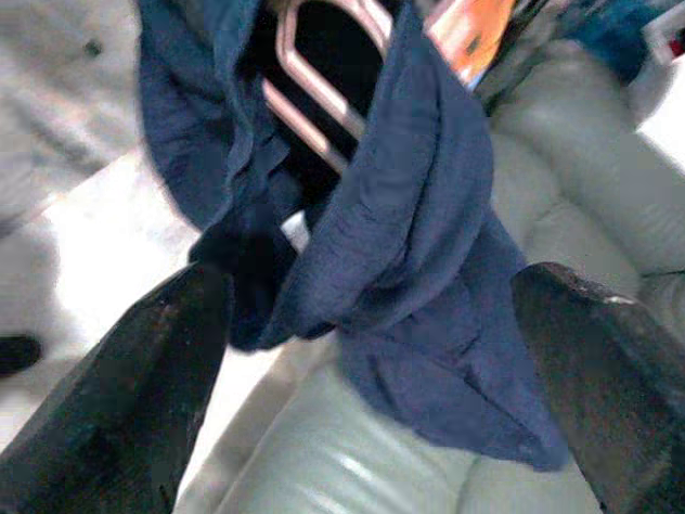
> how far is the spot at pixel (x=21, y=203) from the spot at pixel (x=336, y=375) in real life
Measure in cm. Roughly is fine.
approx. 76 centimeters
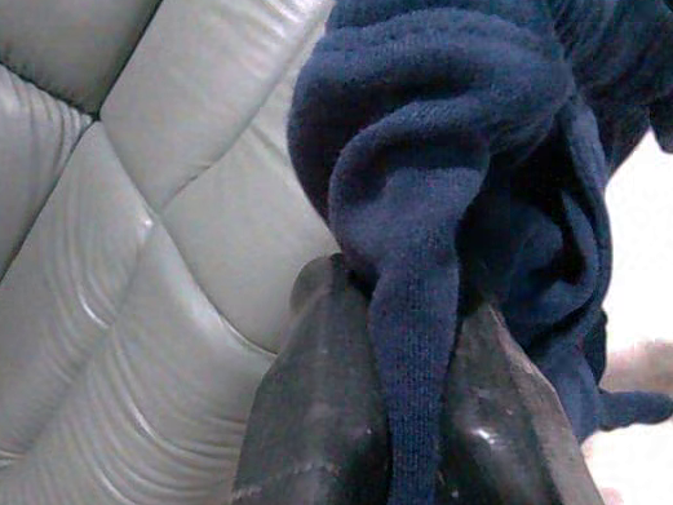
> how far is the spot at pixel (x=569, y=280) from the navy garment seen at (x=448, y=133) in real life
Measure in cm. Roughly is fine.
approx. 6 centimeters
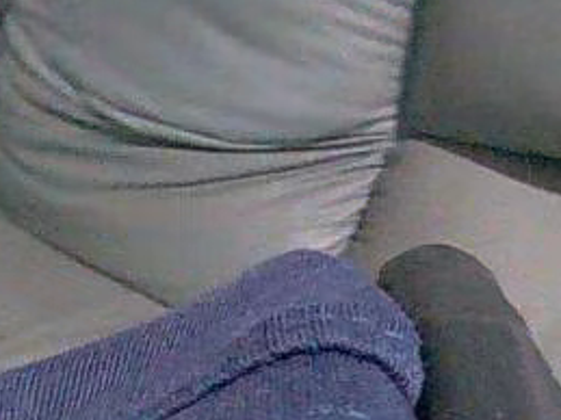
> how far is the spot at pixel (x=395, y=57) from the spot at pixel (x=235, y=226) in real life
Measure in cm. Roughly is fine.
approx. 21 centimeters
